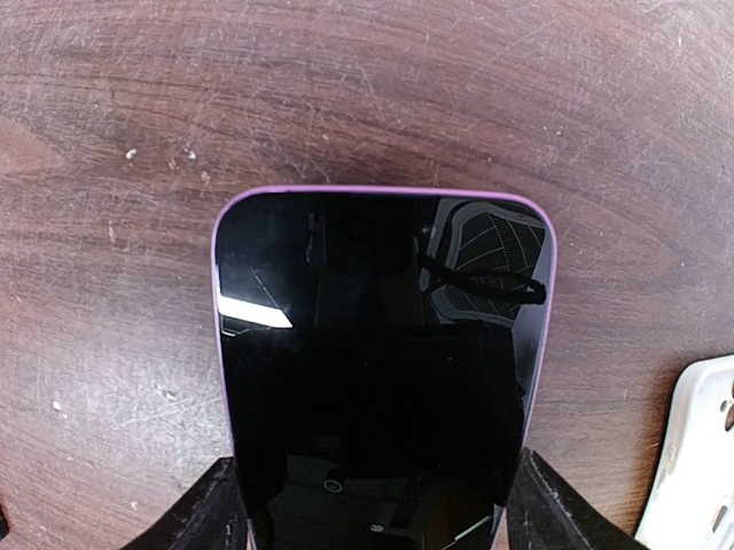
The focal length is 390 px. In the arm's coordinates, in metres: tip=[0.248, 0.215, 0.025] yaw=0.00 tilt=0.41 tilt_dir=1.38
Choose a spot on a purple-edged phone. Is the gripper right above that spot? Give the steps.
Purple-edged phone: at (380, 367)
Spot straight below the gripper: (376, 469)
Error right in the picture ≈ 0.001 m
Error up in the picture ≈ 0.030 m
Picture right, in the arm's axes = (cos(yaw), sin(yaw)) = (cos(0.00), sin(0.00)) = (1.000, 0.000)
Picture up, in the arm's axes = (-sin(yaw), cos(yaw)) = (0.000, 1.000)
Move = error right × picture right + error up × picture up = 0.001 × (1.000, 0.000) + 0.030 × (0.000, 1.000) = (0.001, 0.030) m
Target = tip + move = (0.248, 0.215) + (0.001, 0.030) = (0.249, 0.245) m
Length of the move = √(0.001² + 0.030²) = 0.030 m
Lined up (within 0.02 m)? 0.030 ≥ 0.02, so no
